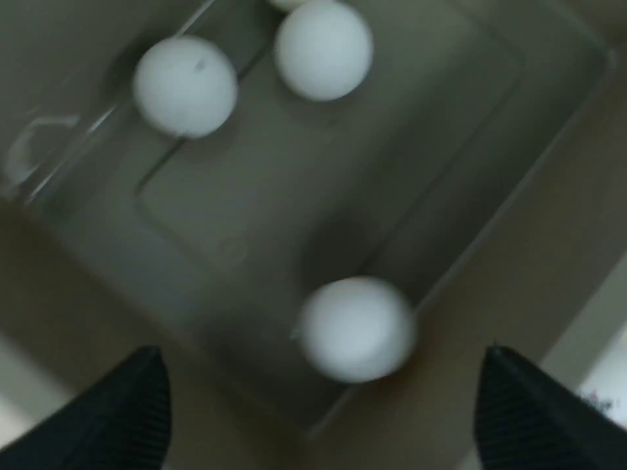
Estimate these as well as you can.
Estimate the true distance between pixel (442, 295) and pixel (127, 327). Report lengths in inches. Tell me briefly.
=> About 5.1 in.
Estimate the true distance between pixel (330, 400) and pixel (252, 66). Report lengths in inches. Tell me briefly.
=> About 5.8 in.
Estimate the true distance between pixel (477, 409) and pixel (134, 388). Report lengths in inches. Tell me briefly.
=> About 2.7 in.
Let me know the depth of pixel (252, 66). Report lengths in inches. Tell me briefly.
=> 10.2 in, roughly.
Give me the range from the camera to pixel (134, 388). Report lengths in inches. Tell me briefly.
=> Pixel (134, 388) sits about 3.8 in away.
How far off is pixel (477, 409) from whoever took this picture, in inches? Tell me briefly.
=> Depth: 4.7 in.
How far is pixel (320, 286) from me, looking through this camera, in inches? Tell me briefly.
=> Around 9.8 in.
